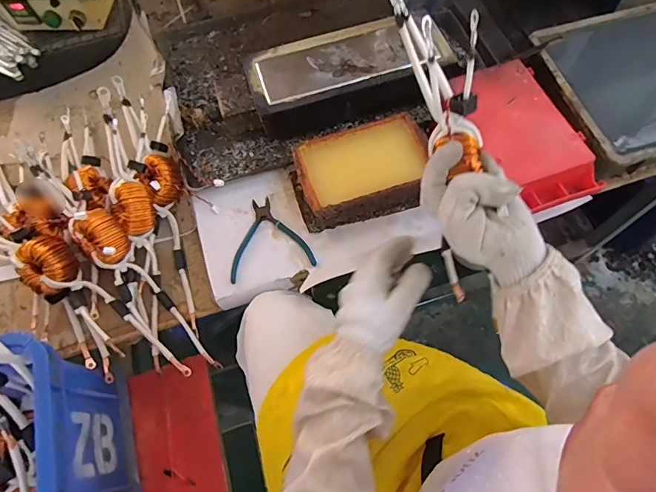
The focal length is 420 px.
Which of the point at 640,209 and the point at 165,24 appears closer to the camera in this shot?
the point at 165,24

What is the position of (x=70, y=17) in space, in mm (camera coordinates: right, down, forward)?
(-478, -426, 781)

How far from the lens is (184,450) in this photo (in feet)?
2.03

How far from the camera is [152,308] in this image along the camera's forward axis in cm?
65.5

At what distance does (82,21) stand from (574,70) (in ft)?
3.73

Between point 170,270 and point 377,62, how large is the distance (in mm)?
480

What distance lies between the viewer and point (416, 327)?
1.37 metres

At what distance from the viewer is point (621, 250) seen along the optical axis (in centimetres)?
143.5

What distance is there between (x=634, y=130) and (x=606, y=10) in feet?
1.34

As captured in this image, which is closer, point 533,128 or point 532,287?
point 532,287

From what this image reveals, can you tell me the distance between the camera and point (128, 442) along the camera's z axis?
619mm

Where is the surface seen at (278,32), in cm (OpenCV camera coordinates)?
(-10.0, -43.7, 84.7)

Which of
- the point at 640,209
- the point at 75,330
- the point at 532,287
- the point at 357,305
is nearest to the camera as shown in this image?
the point at 532,287

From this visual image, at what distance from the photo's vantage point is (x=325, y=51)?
70.4 centimetres

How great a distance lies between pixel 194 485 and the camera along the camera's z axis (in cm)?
59.8

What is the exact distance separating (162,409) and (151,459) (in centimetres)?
6.5

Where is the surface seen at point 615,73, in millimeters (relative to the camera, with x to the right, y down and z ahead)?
(696, -419, 978)

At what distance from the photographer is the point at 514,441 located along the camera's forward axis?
30.8 cm

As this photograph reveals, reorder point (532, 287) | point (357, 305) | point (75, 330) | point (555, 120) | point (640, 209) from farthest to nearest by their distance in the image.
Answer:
1. point (640, 209)
2. point (75, 330)
3. point (555, 120)
4. point (357, 305)
5. point (532, 287)

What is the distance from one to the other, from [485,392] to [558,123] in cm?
38.3

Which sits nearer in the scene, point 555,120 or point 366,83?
point 555,120

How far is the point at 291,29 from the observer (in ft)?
2.77

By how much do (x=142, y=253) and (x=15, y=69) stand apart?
0.46 metres
